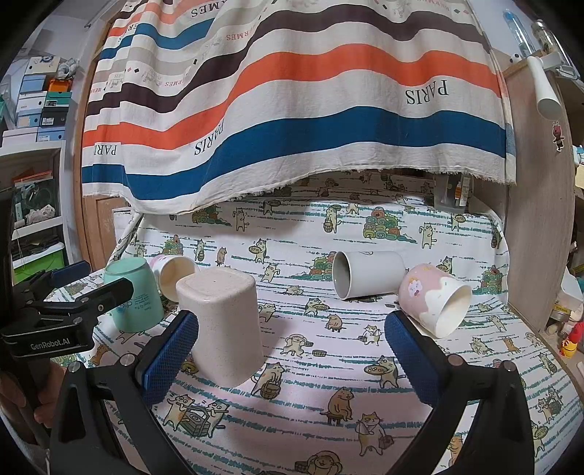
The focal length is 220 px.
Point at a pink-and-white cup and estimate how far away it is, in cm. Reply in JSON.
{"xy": [433, 297], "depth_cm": 23.9}
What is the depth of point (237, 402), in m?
0.167
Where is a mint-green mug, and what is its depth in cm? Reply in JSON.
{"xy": [142, 312], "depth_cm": 25.1}
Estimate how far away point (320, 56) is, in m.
0.312
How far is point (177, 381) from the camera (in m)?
0.181
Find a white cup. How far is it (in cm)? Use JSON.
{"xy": [368, 273], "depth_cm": 33.4}
